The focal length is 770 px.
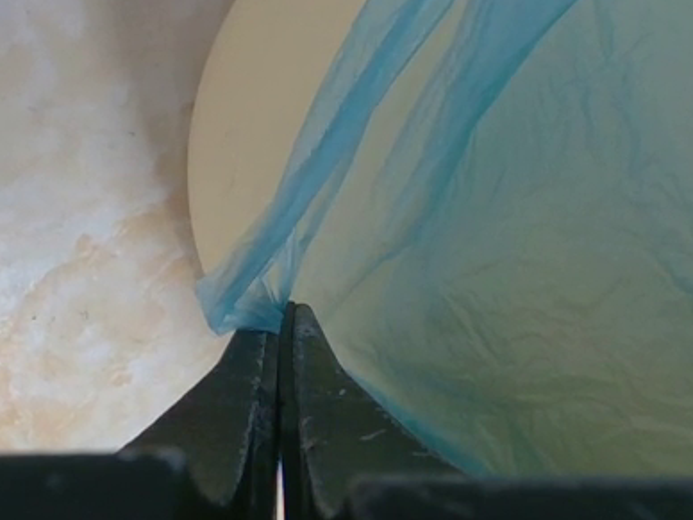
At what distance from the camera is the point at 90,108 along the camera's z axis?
0.795 feet

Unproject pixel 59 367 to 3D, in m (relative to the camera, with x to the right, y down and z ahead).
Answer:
(-0.100, 0.037, 0.262)

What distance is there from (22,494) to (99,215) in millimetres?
234

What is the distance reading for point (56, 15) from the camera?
228 mm

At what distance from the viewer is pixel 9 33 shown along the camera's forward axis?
22.3 cm

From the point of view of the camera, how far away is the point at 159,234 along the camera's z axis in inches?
10.56

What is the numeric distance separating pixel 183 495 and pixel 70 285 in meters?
0.236

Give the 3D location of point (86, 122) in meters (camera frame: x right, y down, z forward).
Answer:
(-0.085, -0.045, 0.243)

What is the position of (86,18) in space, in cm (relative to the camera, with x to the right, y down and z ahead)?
(-8.2, -7.6, 23.4)

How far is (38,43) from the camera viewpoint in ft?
0.749

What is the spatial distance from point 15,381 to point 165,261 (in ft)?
0.213

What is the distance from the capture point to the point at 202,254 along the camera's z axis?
0.900 ft

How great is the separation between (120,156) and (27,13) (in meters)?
0.054

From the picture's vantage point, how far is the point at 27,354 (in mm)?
255

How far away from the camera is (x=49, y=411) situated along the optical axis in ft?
0.869

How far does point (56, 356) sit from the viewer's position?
10.25 inches
